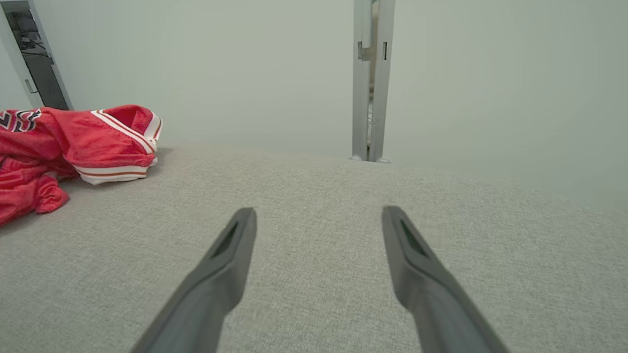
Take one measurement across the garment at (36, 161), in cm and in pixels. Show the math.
Actual size ≈ 13.3 cm
Endpoints: (15, 110), (55, 208)
Size in the image = √((55 - 15)² + (208 - 110)²) = 106 px
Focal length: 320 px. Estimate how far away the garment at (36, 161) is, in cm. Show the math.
Depth = focal length × actual size / size in the image = 320 × 13.3 / 106 = 40.2 cm
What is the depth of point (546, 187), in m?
0.377
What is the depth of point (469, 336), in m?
0.062
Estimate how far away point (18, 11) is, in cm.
91.6
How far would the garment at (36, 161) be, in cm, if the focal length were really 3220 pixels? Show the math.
Depth = focal length × actual size / size in the image = 3220 × 13.3 / 106 = 404.0 cm
